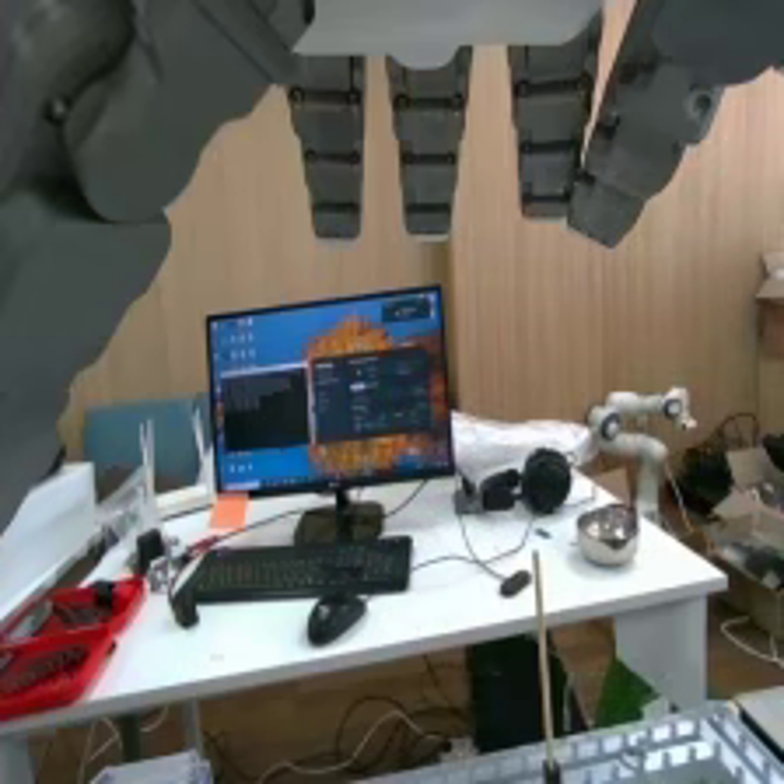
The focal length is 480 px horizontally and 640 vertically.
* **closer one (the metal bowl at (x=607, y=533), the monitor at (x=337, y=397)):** metal bowl
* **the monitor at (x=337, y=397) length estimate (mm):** 530
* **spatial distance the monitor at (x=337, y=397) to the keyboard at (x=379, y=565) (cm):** 31.4
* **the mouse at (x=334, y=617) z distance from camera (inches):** 29.8
